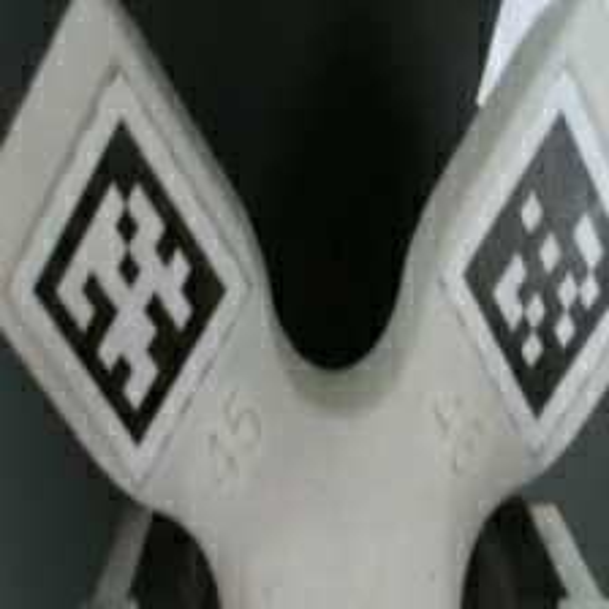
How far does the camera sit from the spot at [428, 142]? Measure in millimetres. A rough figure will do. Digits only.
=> 108
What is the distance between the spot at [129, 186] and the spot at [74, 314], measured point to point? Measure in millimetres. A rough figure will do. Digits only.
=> 14
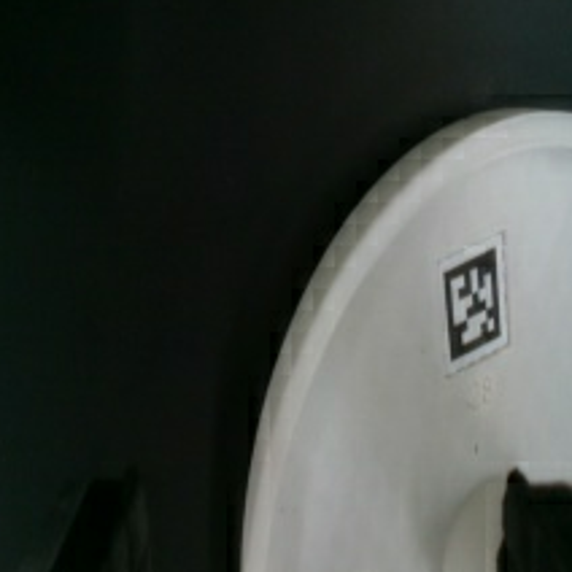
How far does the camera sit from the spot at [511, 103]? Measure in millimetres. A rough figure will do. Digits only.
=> 152
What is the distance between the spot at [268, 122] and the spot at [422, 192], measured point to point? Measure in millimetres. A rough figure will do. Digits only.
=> 52
